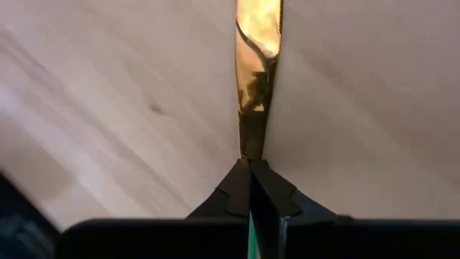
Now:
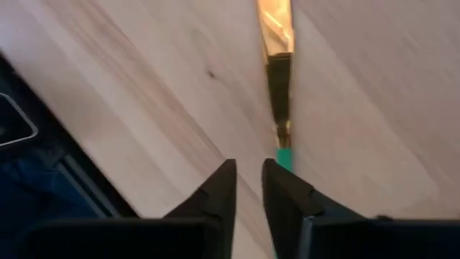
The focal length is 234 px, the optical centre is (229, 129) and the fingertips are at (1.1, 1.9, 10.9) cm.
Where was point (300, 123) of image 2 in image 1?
[275, 154]
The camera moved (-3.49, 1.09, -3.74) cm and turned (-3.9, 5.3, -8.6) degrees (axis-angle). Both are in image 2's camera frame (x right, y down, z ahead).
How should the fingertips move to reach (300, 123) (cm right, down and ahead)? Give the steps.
Match in image 1: (275, 154)
Lens distortion: small
Without the rotation = (275, 154) rotated by (3.9, -5.3, 8.6) degrees = (250, 143)
Shift in x = 250 - 300 = -50 px
Pixels from centre = 250 - 229 = 21 px
Depth = (focal length * move right - pixels from centre * move ahead) / shift = (234 * (-3.49) - 21 * (-3.74)) / (-50) = (-816.66 - (-78.54)) / (-50) = -738.12 / (-50) = 14.8 cm
Right of the camera = (x - centre x) * depth / focal length = (300 - 229) * 14.8 / 234 = 4.5 cm
Down from the camera = (y - centre y) * depth / focal length = (123 - 129) * 14.8 / 234 = -0.4 cm
Offset = (right, down, depth) - fingertips = (4.5, -0.4, 14.8) - (1.1, 1.9, 10.9) = (3.4, -2.3, 3.9) cm
Between the fingers? no
